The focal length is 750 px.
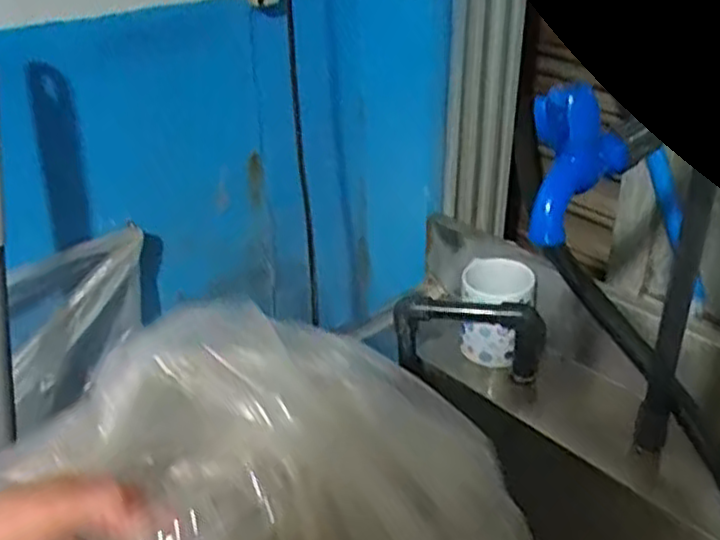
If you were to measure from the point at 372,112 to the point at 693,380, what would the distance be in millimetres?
563

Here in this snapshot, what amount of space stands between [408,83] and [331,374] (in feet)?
2.127

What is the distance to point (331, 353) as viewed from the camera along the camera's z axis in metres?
0.575

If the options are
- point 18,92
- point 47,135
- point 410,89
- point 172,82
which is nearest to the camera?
point 18,92

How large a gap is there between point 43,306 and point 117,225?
4.99 inches

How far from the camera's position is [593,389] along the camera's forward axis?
877 millimetres

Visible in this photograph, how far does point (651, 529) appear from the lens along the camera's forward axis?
2.749 feet

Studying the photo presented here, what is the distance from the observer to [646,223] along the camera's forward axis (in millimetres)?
878

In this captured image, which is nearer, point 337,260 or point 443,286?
point 443,286

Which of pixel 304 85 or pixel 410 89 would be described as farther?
pixel 410 89

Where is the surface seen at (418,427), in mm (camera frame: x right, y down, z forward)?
(42, 114, 543)

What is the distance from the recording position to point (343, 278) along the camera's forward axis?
45.02 inches

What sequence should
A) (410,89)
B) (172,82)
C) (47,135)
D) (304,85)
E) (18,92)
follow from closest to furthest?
(18,92) < (47,135) < (172,82) < (304,85) < (410,89)

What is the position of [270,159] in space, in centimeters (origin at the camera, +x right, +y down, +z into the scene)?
(-11.5, -14.1, 95.6)

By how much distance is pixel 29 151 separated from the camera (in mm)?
734

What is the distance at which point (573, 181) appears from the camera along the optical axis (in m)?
0.419

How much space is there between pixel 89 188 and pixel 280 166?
24.8 centimetres

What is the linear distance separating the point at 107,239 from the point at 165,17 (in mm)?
260

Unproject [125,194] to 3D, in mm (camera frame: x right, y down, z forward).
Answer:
(-274, -88, 873)

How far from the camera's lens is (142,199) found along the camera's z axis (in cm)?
89.4

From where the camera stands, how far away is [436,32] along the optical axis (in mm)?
1094

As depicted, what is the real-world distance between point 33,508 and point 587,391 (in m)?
0.644

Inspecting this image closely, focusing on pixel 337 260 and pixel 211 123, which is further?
pixel 337 260
